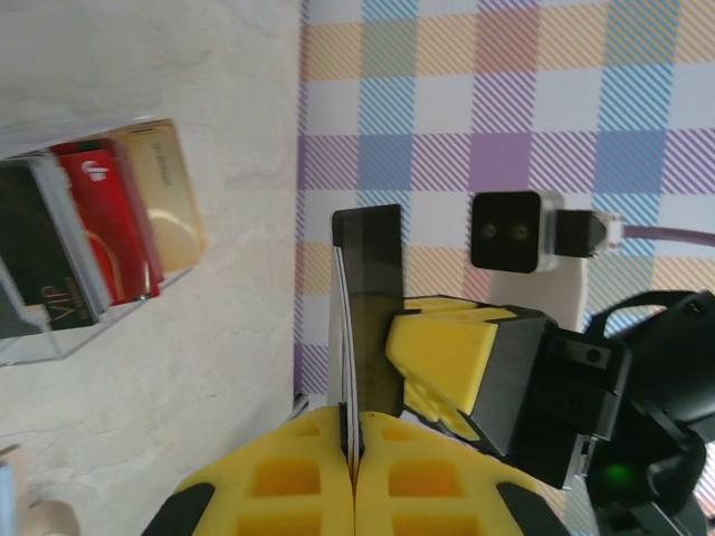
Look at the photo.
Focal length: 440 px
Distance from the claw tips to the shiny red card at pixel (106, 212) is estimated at 20.1 cm.
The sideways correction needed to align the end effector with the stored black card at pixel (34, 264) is 14.9 cm to the left.
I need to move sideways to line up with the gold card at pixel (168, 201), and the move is 10.9 cm to the left.
